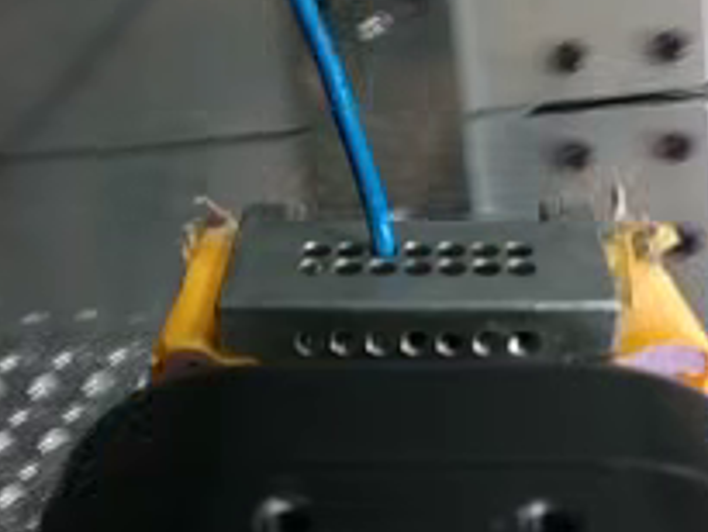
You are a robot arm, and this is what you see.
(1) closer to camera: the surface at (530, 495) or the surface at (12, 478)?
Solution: the surface at (530, 495)
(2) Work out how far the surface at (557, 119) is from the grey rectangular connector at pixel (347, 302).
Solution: about 23.0 centimetres
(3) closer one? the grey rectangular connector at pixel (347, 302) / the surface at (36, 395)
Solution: the grey rectangular connector at pixel (347, 302)
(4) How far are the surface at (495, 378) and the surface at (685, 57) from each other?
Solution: about 25.8 centimetres
